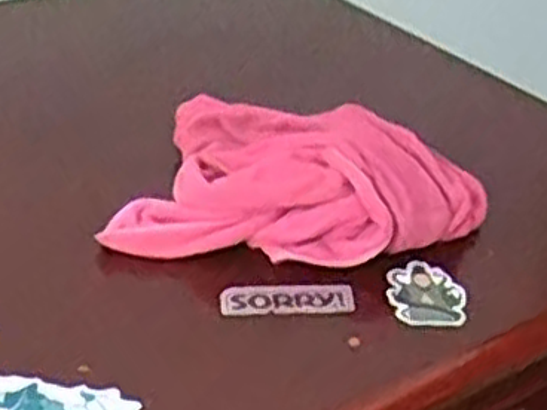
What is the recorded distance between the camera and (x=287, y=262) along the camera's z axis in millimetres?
553

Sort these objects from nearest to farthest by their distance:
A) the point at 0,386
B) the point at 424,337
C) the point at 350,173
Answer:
the point at 0,386 < the point at 424,337 < the point at 350,173

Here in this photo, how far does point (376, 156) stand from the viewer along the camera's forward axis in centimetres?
56.4

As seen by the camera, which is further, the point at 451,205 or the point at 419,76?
the point at 419,76

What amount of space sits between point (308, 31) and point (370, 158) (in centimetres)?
40.7

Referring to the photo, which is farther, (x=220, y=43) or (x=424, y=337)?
(x=220, y=43)

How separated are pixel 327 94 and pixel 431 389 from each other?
487 millimetres

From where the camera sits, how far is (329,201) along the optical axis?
55.2 centimetres

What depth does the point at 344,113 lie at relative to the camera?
23.50 inches

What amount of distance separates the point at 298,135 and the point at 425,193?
8.5cm

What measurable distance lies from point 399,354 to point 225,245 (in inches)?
4.80

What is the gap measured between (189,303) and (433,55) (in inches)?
16.14

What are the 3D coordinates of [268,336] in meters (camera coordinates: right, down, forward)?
(-0.003, 0.069, 0.505)

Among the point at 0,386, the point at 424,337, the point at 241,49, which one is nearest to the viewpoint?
the point at 0,386

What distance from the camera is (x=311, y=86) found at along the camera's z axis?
3.064 feet

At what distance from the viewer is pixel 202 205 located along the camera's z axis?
565mm

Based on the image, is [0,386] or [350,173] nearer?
[0,386]

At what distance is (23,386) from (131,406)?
54 millimetres

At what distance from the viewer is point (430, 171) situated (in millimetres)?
572

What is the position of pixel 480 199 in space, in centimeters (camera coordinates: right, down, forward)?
(12.9, -0.3, 59.0)

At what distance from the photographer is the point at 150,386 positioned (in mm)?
463

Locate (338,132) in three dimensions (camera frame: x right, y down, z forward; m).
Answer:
(0.039, -0.044, 0.575)

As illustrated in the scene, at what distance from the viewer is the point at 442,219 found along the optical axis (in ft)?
1.851
